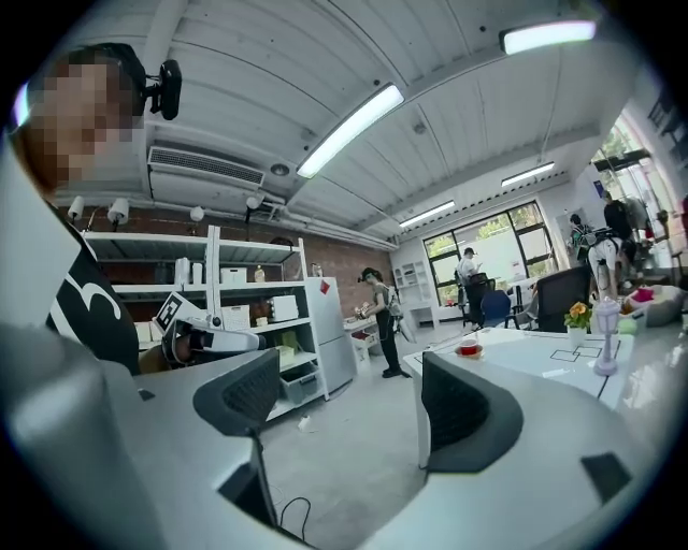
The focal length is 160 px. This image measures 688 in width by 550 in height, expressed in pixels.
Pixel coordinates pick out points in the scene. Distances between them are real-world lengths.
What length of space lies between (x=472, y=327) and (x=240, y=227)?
4626mm

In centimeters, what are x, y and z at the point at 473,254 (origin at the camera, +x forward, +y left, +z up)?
(281.8, -264.9, 43.4)

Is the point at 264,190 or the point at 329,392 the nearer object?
the point at 329,392

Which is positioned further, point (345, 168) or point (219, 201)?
point (345, 168)

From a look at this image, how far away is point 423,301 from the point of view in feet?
13.969

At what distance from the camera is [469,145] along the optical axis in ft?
5.358

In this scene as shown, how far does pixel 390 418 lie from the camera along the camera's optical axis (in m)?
1.151

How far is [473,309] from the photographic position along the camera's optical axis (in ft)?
7.255

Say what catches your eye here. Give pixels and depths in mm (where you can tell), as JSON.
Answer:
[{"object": "purple lamp", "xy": [608, 321]}, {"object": "cup", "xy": [469, 349], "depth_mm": 484}]

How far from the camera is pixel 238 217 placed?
1914 mm

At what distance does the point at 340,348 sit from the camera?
2.096 meters

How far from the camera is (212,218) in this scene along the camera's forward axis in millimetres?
1789

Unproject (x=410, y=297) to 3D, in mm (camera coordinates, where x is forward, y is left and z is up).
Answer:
(4674, -1975, -659)

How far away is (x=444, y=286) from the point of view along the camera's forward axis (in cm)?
438.9

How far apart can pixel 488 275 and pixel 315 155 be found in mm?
4693

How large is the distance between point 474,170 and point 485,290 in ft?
6.720

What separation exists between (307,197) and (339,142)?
1.403m

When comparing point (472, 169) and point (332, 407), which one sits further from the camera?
point (472, 169)
